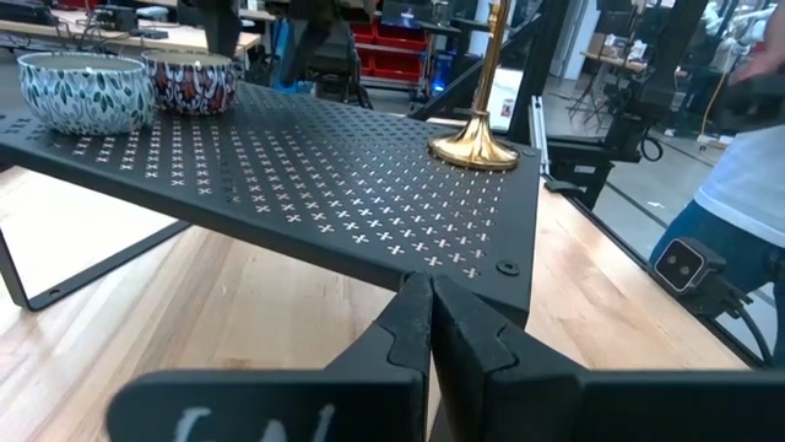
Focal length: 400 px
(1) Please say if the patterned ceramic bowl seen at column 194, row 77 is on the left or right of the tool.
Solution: left
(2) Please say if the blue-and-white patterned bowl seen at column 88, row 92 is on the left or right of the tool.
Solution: left
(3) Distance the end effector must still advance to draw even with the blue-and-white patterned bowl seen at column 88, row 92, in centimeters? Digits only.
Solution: 12.3
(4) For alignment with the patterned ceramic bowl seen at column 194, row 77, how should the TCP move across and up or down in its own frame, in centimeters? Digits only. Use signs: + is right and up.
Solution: (-14.1, 5.7)
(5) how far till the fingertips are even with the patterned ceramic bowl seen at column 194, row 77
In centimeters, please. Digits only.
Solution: 17.5
